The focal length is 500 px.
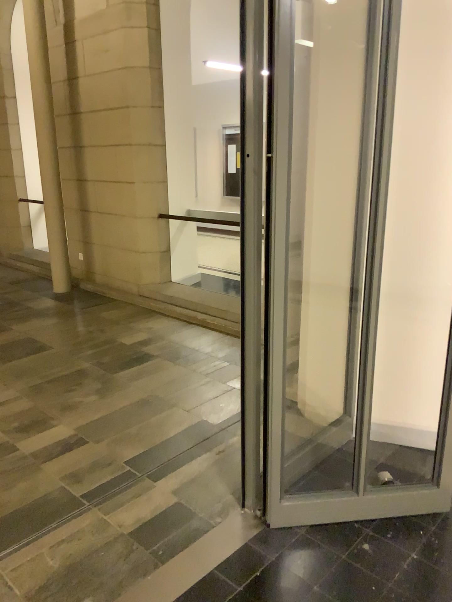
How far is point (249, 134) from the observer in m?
1.79

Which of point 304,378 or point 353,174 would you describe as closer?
point 353,174

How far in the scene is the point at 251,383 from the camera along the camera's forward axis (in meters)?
2.05

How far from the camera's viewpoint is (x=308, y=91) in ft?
8.75

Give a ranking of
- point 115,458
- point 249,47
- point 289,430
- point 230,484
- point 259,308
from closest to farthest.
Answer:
1. point 249,47
2. point 259,308
3. point 289,430
4. point 230,484
5. point 115,458

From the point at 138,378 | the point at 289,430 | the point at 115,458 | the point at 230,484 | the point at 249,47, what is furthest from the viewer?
the point at 138,378

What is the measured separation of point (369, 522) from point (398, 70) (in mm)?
1894

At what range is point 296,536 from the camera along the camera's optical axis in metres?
2.11

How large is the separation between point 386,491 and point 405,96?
1697 millimetres

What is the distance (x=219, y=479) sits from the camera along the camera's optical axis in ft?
8.14

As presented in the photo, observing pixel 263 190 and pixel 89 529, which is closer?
pixel 263 190

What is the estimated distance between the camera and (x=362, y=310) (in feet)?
6.43

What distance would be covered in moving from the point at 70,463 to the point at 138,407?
666 millimetres

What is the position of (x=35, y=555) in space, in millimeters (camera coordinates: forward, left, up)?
(2027, 770, -1059)

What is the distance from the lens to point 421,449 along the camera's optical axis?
262cm

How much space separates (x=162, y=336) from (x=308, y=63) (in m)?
2.64

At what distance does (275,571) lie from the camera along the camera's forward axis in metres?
1.93

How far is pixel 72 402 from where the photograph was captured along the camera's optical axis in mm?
3299

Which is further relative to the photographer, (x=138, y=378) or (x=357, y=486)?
(x=138, y=378)

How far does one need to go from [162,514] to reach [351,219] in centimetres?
153

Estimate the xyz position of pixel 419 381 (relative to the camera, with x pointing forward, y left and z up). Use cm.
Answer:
(232, -90, -40)

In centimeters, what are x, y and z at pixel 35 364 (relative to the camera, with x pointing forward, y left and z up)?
(392, 149, -55)

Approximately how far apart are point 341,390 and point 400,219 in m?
0.73
